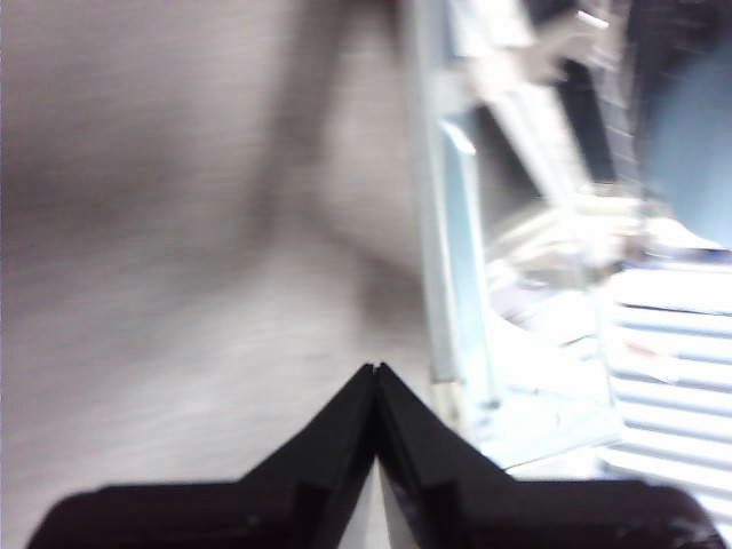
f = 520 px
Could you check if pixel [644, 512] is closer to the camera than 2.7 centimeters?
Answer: no
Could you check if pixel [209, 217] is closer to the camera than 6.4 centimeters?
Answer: no
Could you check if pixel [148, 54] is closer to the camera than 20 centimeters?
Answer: yes
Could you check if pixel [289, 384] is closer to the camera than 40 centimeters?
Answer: yes
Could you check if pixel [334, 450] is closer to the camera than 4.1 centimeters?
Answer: no
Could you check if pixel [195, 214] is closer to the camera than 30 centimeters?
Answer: yes
